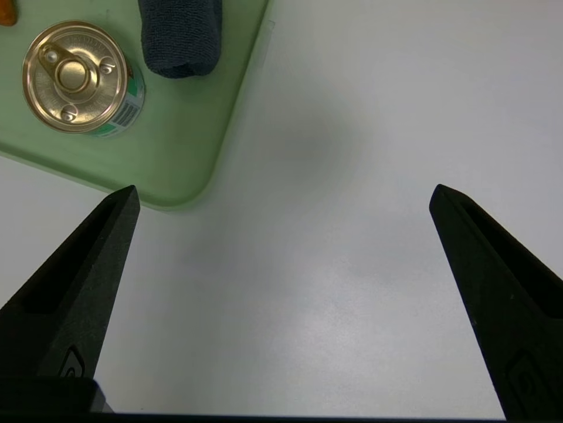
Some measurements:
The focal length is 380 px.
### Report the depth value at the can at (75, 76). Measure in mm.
216 millimeters

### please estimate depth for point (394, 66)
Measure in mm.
252 millimeters

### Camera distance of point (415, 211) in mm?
255 millimeters

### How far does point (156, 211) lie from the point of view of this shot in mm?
256 millimeters

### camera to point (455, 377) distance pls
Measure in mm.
259 millimeters

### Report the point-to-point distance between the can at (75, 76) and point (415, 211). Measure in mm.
227 millimeters

